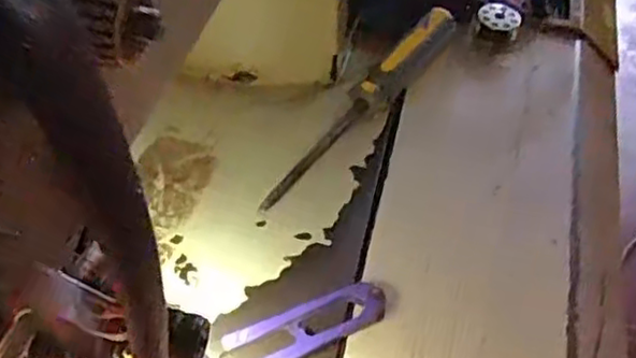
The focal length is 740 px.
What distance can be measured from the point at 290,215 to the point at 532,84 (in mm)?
165

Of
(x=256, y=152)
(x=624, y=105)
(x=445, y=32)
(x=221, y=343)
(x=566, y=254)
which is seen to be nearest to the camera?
(x=221, y=343)

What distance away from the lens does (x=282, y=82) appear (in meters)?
0.411

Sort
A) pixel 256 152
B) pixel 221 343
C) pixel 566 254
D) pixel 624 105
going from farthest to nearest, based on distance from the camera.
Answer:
pixel 624 105, pixel 256 152, pixel 566 254, pixel 221 343

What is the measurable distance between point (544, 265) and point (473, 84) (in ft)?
0.376

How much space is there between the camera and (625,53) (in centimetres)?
165.2

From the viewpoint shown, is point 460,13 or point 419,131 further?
point 460,13

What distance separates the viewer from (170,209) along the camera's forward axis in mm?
348

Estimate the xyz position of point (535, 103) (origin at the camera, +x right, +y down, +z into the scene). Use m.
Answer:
(0.120, -0.041, 0.409)

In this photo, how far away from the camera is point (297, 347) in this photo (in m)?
0.294

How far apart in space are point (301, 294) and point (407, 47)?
164 mm

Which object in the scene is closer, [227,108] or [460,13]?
[227,108]

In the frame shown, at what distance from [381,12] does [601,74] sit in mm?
135

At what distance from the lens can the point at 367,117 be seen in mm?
385

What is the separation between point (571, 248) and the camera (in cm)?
34.4

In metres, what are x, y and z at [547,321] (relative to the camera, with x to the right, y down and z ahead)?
(0.101, 0.063, 0.321)

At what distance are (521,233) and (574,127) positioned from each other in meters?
0.085

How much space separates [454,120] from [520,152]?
0.123 ft

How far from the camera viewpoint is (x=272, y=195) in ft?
1.161

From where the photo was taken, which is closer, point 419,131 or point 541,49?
point 419,131

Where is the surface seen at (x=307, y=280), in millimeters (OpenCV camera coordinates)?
(-5, 45, 326)

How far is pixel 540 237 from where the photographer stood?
0.347 metres

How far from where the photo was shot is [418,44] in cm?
41.6
